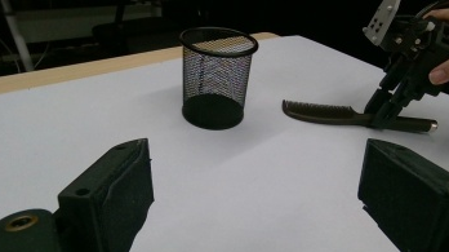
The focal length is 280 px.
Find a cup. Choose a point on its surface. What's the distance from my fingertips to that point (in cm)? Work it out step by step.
Where the fingertips would meet: at (263, 160), depth ≈ 11.2 cm
Cup: at (213, 91), depth ≈ 31.9 cm
Ahead = object depth − fingertip depth = 31.9 − 11.2 = 20.7 cm
Right of the fingertips ≈ -3.8 cm
Down from the fingertips ≈ -7.5 cm
Total distance = √(ahead² + right² + down²) = √(20.7² + (-3.8)² + (-7.5)²) = 22.3 cm
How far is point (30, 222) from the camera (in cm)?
6.3
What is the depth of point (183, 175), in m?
0.288
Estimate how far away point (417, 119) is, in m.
0.402
